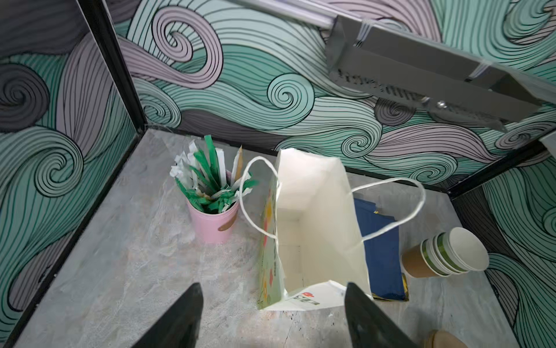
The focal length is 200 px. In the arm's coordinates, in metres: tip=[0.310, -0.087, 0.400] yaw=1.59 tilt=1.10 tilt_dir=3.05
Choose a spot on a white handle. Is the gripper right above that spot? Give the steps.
White handle: at (244, 175)
Where the gripper would land: (233, 320)
Gap right in the image ~ -0.012 m (as if seen from straight overhead; perspective puts the point's pixel right of the landing spot)
Gap up in the image ~ 0.191 m
Image right, in the arm's axes = (cos(yaw), sin(yaw)) = (cos(1.59), sin(1.59)) = (-0.019, 1.000)
Image up, in the arm's axes = (-sin(yaw), cos(yaw)) = (-1.000, -0.019)
Move = gap right * image right + gap up * image up = -0.012 * (-0.019, 1.000) + 0.191 * (-1.000, -0.019) = (-0.191, -0.016) m
Goal = tip + move = (0.310, -0.087) + (-0.191, -0.016) = (0.119, -0.103) m
Length of the move = sqrt((-0.191)**2 + (-0.016)**2) = 0.192 m
Lined up (within 0.02 m)? 0.192 >= 0.02, so no
